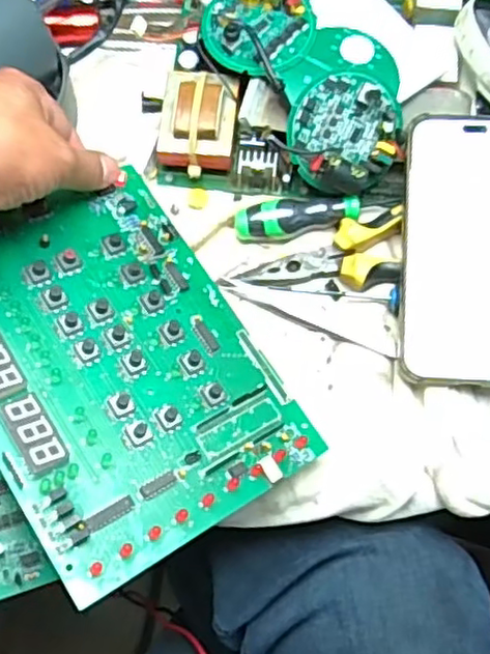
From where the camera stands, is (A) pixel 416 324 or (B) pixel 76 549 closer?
(B) pixel 76 549

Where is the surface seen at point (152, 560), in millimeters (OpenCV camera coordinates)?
(-45, 113, 325)

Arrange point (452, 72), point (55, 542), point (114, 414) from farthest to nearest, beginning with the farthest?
1. point (452, 72)
2. point (114, 414)
3. point (55, 542)

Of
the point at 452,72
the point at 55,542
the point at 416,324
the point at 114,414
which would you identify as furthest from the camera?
the point at 452,72

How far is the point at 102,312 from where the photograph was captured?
37.7 cm

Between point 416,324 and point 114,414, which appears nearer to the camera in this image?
point 114,414

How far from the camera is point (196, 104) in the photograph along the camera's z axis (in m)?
0.434

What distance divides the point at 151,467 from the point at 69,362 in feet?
0.234

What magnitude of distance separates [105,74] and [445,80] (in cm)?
22.6

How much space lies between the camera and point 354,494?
0.399 m

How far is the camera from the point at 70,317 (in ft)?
1.212

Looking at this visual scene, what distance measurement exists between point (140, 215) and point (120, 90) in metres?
0.114

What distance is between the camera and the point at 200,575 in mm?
456

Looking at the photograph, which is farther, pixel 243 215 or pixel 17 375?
pixel 243 215

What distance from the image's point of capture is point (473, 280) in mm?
406

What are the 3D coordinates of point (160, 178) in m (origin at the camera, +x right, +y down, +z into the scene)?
(-0.057, -0.099, 0.461)

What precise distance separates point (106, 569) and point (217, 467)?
0.252ft

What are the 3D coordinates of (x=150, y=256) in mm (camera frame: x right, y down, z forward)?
(-56, -41, 404)

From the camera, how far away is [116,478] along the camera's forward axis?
337 mm

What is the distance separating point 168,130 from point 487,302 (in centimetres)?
22.1

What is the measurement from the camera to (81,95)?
476mm

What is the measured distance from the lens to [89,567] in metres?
0.313

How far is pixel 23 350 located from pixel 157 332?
0.074 m
